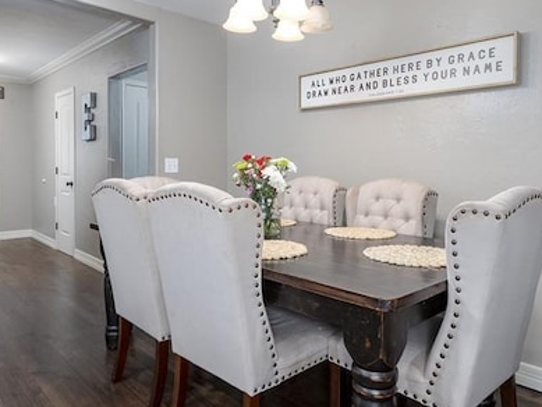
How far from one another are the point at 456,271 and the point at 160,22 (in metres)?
3.41

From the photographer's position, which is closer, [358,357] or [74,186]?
[358,357]

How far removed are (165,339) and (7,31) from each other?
4108 millimetres

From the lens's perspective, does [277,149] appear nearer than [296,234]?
No

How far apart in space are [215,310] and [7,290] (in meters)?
3.29

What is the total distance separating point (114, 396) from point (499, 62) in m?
2.61

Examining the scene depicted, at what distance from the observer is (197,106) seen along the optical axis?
13.1ft

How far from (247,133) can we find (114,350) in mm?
2193

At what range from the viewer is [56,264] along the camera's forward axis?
4942 millimetres

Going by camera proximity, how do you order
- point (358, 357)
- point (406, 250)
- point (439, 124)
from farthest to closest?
point (439, 124) → point (406, 250) → point (358, 357)

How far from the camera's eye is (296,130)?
3.50 m

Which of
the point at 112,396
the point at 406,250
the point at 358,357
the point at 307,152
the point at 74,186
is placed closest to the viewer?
the point at 358,357

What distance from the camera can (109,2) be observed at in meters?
3.44

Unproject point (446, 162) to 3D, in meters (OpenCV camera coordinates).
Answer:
(1.05, -0.24, 2.54)

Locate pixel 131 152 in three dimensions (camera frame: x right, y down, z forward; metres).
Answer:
(-1.51, -0.55, 4.72)

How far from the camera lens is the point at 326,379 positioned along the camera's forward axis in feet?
7.35

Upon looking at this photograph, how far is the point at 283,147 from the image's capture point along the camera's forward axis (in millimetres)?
3618

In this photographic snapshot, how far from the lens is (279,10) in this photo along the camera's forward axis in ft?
6.37

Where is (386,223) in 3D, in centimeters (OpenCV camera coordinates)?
(65, 11, 238)

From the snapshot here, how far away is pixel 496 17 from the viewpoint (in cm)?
230

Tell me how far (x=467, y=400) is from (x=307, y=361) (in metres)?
0.55

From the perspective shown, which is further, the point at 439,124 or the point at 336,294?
the point at 439,124

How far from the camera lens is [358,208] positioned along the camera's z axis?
2545mm
